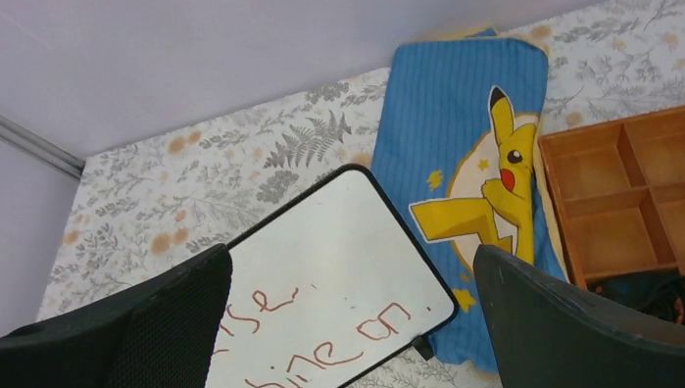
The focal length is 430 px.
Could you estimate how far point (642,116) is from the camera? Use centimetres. That's 44.9 cm.
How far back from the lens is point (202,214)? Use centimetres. Close to 69.8 cm.
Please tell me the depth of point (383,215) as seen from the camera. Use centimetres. Around 39.7 cm.
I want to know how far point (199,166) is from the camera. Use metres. It's 0.755 m away.
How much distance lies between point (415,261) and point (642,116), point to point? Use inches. ~11.7 in
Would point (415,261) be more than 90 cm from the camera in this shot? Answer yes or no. no
